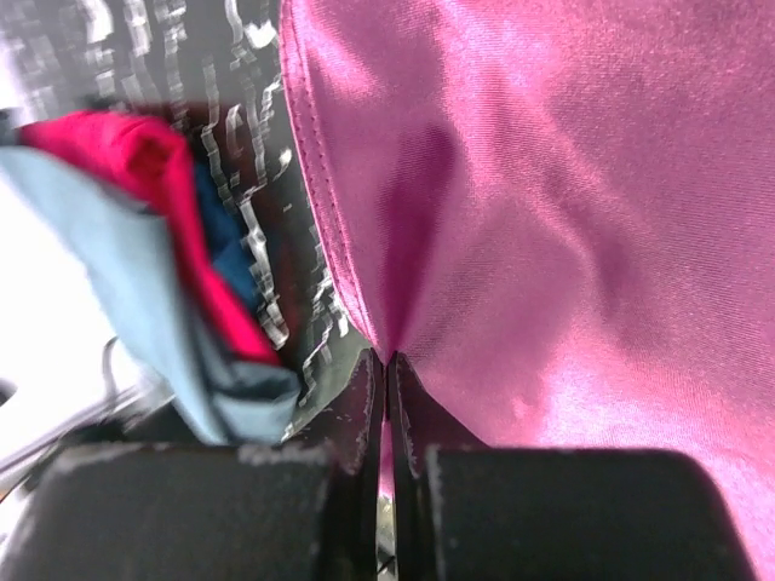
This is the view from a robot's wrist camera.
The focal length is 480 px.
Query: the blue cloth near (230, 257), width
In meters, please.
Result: 0.020 m
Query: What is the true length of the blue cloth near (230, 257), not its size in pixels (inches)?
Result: 3.5 in
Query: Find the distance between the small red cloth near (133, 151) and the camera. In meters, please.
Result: 0.239 m
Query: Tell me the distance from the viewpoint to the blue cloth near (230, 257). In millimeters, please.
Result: 266 mm
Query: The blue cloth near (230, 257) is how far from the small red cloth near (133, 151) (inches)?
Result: 2.8 in
